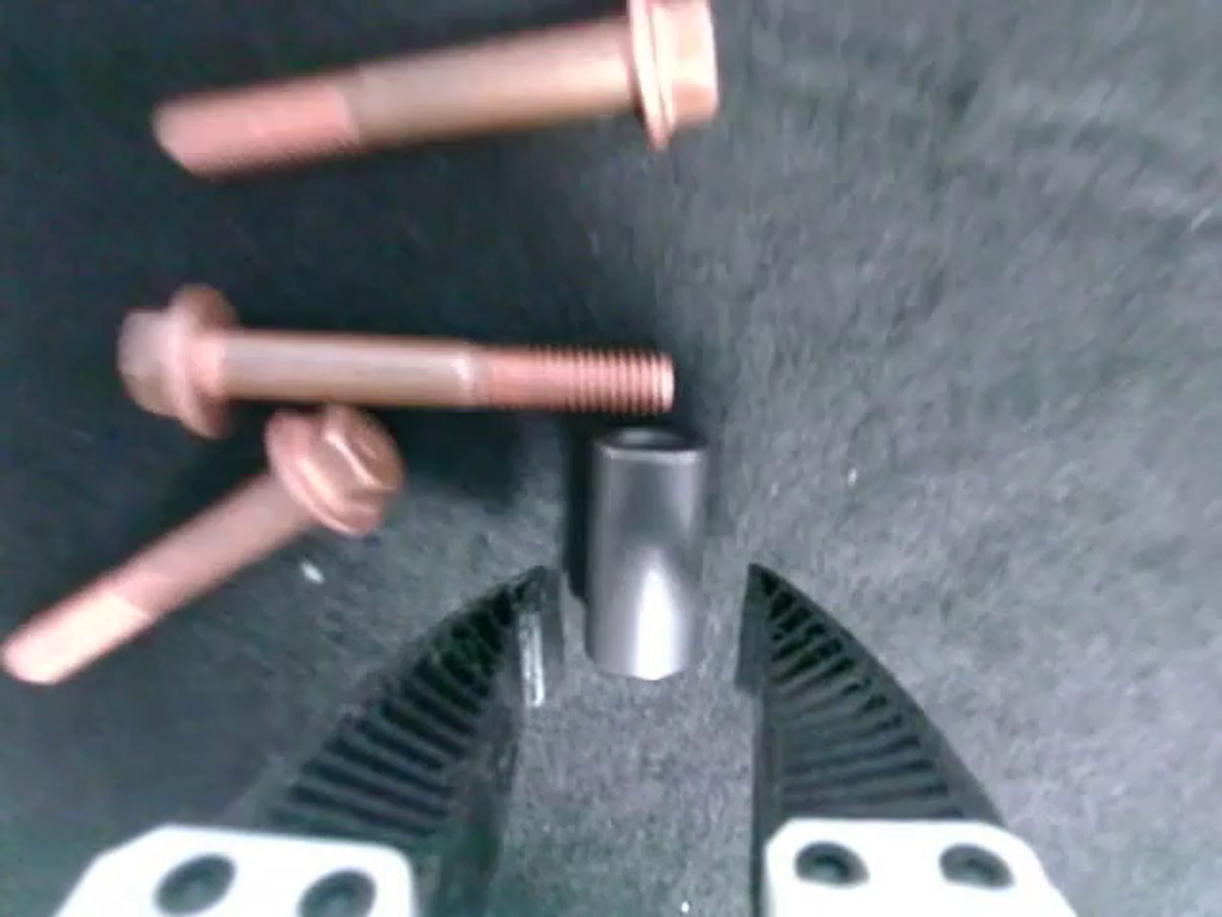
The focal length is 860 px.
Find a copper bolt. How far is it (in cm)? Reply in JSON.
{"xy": [646, 62], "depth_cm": 11.4}
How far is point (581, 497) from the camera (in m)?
0.140
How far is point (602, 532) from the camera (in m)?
0.127
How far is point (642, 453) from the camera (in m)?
0.122
